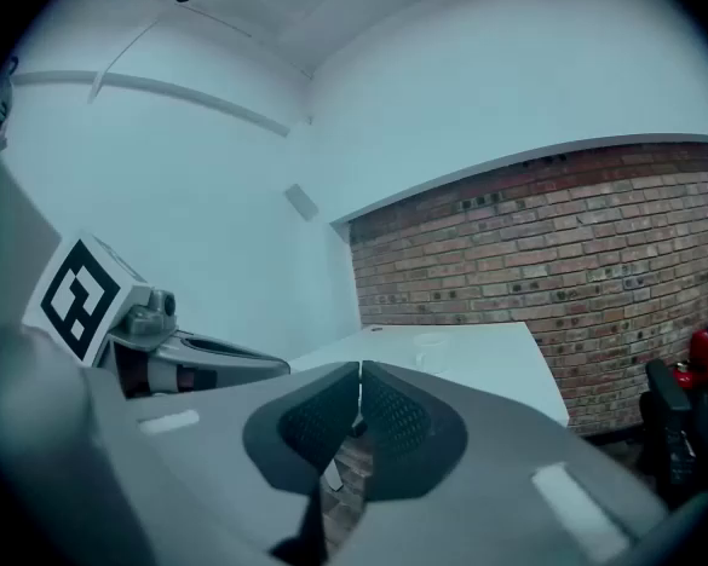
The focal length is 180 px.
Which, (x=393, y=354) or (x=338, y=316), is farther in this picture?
(x=338, y=316)

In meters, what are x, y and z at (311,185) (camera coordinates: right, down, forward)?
(-0.292, -0.657, 1.135)

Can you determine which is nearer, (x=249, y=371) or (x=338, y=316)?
(x=249, y=371)

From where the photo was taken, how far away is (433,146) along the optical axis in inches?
25.82

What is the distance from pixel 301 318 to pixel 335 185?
2.665 ft

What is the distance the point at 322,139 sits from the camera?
1.103 metres

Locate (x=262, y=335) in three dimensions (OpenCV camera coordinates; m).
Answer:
(-0.456, 0.261, 0.844)

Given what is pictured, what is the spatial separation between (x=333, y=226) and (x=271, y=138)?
29.45 inches

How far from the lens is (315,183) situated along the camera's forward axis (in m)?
1.149

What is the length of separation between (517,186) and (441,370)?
0.819m

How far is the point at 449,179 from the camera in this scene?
0.686m

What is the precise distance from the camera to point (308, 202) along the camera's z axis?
105.5cm

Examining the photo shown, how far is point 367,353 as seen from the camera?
2.231 feet

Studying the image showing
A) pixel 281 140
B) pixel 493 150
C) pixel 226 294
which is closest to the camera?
pixel 493 150

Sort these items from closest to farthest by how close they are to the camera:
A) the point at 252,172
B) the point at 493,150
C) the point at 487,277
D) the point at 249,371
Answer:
the point at 249,371, the point at 493,150, the point at 487,277, the point at 252,172

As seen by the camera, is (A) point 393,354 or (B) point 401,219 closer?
(A) point 393,354

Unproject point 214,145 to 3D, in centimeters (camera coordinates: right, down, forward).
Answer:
(-78.4, -75.2, 73.0)

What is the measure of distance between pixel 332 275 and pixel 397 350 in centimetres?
59.5

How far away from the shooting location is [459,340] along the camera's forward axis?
2.024 feet

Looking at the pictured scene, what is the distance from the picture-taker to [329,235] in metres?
1.101

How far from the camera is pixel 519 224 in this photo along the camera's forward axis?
58.4 centimetres

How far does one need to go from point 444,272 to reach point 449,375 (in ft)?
1.765

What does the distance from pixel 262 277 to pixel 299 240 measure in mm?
316
